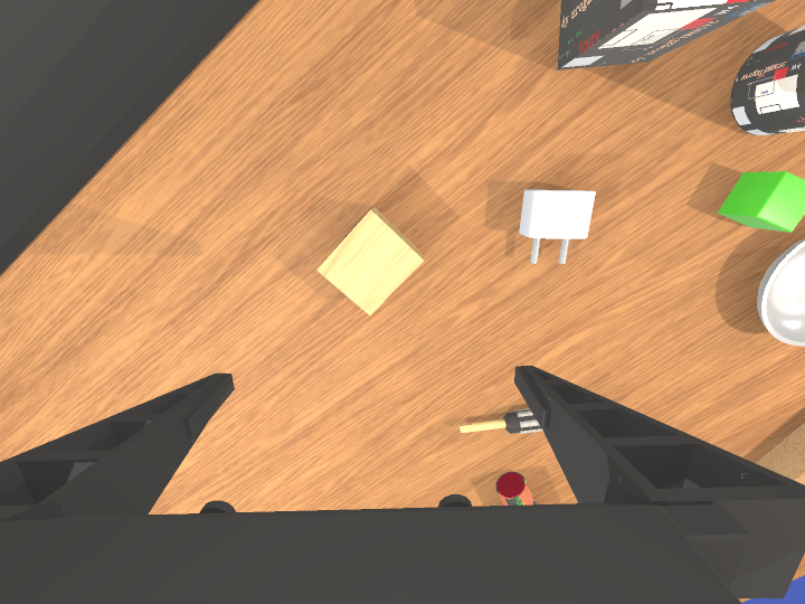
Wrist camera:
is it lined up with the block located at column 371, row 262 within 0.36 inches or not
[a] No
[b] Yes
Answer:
[a] No
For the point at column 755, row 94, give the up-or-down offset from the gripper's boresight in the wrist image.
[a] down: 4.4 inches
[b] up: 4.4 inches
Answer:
[b] up: 4.4 inches
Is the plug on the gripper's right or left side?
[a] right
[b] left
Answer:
[a] right
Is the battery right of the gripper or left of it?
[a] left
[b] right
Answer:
[b] right
